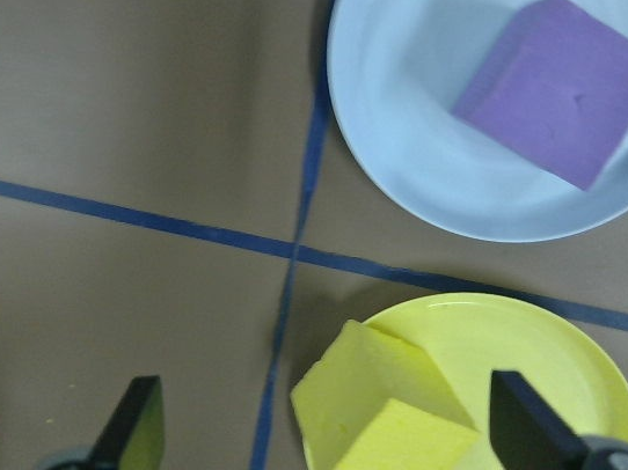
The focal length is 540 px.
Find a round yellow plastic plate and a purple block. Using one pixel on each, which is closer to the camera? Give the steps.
Round yellow plastic plate: at (474, 333), depth ≈ 31.7 cm
Purple block: at (560, 88), depth ≈ 23.7 cm
Comparison: 23.7 < 31.7
Answer: purple block
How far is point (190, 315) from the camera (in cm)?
34.7
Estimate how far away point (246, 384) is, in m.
0.349
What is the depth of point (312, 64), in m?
0.305
